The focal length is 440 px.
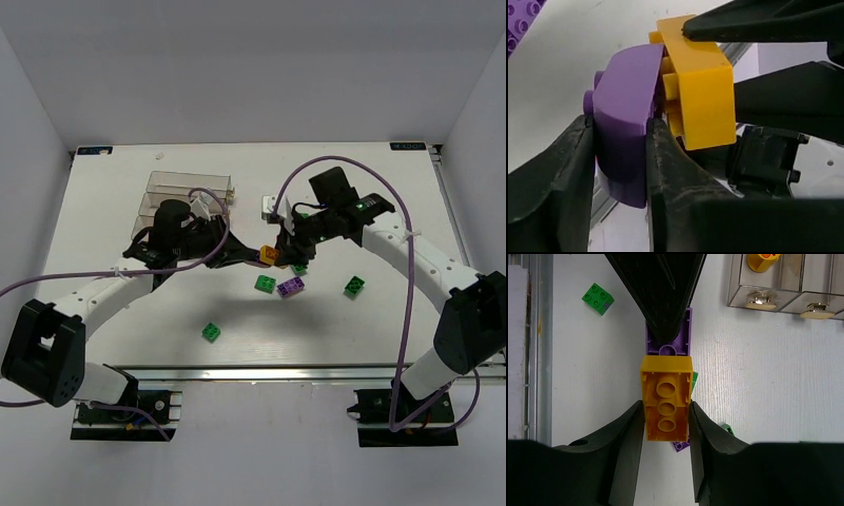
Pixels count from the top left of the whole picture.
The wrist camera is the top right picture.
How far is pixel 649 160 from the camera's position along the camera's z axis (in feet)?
0.366

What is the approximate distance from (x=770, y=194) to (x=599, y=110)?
16.10 inches

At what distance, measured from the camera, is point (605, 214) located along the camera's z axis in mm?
449

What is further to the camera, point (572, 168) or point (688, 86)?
point (688, 86)

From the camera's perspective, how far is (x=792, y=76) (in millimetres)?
207

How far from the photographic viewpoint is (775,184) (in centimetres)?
50.7

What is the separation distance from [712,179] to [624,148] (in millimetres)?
43

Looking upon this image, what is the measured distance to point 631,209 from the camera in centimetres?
49.2

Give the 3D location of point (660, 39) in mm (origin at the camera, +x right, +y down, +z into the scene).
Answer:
(-7, -37, 184)

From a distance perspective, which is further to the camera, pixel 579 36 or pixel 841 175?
pixel 841 175

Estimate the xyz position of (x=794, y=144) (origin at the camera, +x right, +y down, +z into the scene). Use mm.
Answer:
(133, 19, 508)

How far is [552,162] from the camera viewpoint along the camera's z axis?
100mm

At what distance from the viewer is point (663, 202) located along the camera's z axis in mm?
81

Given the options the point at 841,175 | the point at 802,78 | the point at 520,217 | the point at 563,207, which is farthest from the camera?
the point at 841,175

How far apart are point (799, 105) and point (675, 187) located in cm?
11.3

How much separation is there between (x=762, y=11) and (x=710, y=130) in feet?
0.176

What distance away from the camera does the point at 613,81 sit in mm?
146
